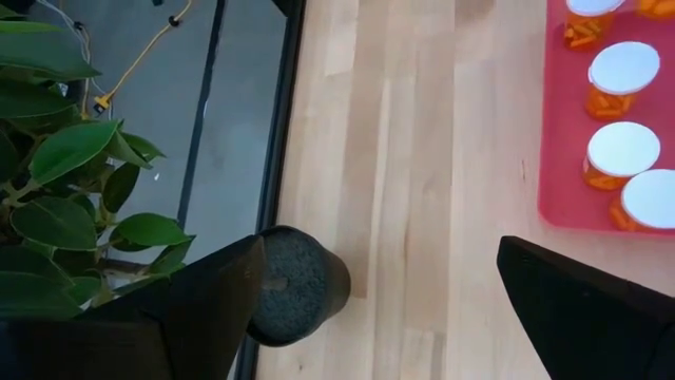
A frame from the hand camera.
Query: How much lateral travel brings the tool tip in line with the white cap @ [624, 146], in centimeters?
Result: 21.6 centimeters to the right
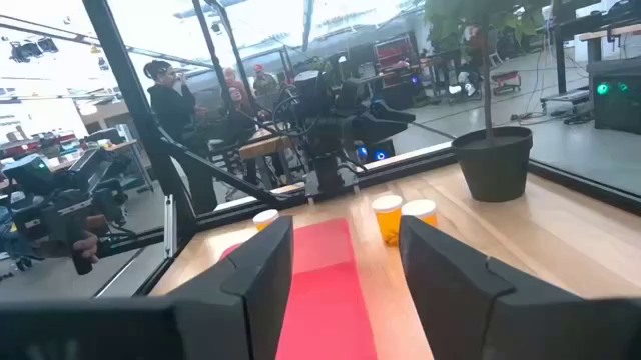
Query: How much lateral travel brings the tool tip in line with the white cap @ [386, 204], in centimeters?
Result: 8.6 centimeters to the right
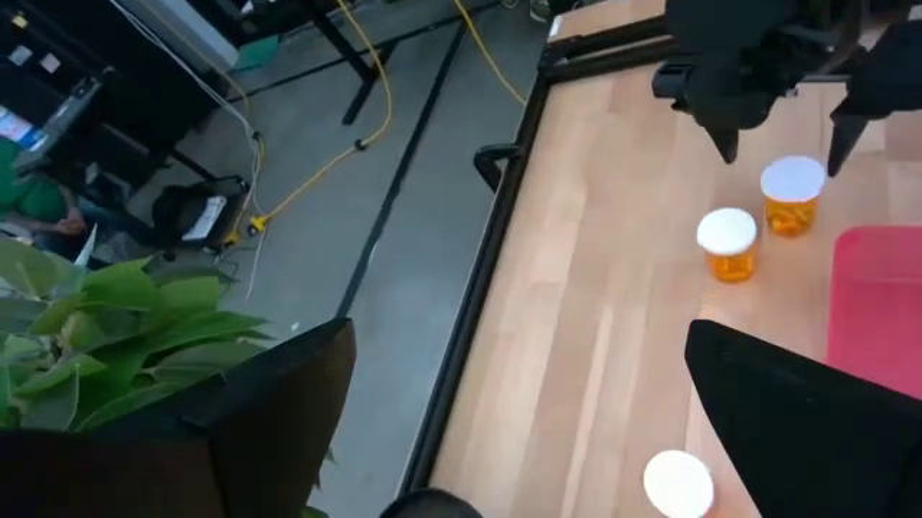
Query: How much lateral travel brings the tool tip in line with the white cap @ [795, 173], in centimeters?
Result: 27.2 centimeters to the right
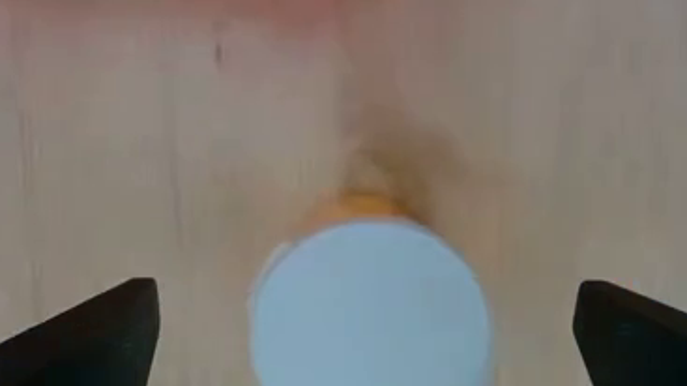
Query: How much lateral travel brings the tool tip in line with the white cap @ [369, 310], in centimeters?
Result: 0.5 centimeters to the right
